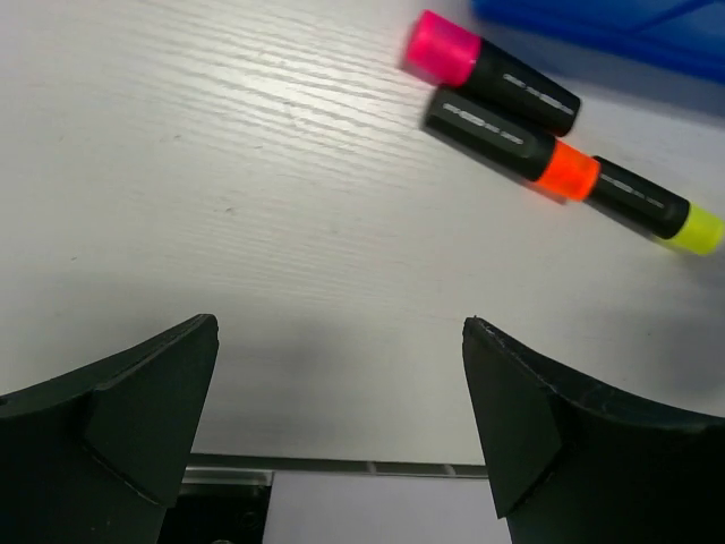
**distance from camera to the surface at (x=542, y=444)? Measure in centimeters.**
~8.6cm.

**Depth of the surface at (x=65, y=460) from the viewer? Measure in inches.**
~2.9in.

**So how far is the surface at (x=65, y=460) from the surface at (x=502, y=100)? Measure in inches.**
~9.5in.

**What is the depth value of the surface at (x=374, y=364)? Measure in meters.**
~0.257m.

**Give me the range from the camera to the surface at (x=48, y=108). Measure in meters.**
~0.199m.

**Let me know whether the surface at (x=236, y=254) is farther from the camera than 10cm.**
Yes.

